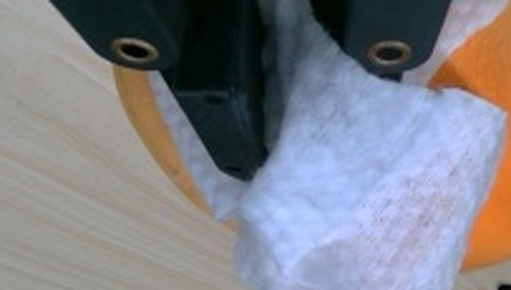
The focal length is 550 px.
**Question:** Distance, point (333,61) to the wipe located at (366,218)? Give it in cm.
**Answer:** About 2.5 cm

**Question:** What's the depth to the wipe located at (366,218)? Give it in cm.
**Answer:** About 8.4 cm

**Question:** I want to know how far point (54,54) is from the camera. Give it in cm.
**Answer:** About 21.2 cm

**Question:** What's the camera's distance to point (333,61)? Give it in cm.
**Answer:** About 7.8 cm

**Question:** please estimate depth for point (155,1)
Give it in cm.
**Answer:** About 6.4 cm

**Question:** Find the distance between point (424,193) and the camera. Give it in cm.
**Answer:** About 8.4 cm

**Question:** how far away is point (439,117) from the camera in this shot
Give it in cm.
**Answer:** About 8.2 cm

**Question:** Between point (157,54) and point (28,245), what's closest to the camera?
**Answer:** Point (157,54)

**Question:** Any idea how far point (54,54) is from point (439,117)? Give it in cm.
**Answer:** About 16.5 cm

